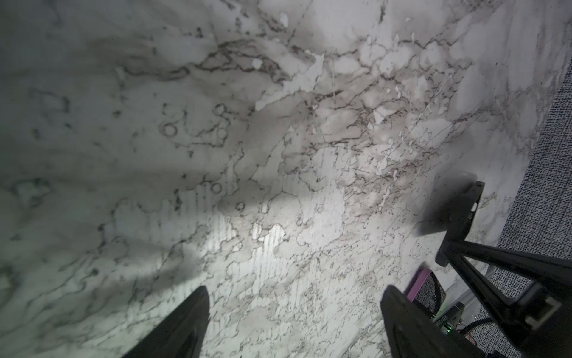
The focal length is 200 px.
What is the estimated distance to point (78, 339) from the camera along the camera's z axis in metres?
0.09

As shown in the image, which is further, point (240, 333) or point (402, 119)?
point (402, 119)

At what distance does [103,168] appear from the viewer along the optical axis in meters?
0.07

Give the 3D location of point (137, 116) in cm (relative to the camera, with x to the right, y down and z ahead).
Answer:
(-6.0, -2.4, 7.6)

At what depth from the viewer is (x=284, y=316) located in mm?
149

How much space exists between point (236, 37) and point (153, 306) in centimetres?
12.4

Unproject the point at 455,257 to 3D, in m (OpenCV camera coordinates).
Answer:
(0.155, 0.066, 0.191)

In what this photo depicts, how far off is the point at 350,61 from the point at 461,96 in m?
0.16

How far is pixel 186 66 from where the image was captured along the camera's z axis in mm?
80

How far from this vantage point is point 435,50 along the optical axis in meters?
0.16

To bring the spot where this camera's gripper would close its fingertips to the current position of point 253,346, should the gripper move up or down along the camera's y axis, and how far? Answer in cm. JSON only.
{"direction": "down", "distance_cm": 5.6}

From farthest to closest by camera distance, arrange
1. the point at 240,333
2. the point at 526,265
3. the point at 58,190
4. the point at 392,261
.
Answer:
1. the point at 392,261
2. the point at 526,265
3. the point at 240,333
4. the point at 58,190

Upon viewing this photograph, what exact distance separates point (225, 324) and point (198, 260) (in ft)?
0.16

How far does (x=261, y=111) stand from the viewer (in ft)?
0.33

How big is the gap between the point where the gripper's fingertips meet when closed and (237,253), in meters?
0.04

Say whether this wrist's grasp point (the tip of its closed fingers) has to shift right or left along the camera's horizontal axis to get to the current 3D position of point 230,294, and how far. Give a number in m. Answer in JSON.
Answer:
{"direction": "left", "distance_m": 0.037}

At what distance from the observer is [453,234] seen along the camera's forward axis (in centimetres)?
21.1

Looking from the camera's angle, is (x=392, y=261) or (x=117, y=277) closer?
(x=117, y=277)

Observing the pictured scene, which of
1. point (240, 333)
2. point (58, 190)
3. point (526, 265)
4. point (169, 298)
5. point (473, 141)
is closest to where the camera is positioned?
point (58, 190)

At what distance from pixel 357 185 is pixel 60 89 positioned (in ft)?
0.51

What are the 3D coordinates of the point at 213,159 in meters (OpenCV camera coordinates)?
(-0.038, -0.011, 0.094)

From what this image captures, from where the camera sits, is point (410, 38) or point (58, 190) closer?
point (58, 190)

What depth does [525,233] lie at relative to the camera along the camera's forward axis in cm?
48.4

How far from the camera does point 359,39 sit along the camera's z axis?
119 mm

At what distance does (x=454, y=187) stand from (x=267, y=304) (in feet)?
0.84

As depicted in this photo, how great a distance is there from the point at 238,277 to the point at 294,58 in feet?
0.39

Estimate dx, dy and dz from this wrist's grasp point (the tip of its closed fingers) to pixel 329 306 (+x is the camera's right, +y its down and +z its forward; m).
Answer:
(0.033, 0.051, 0.083)
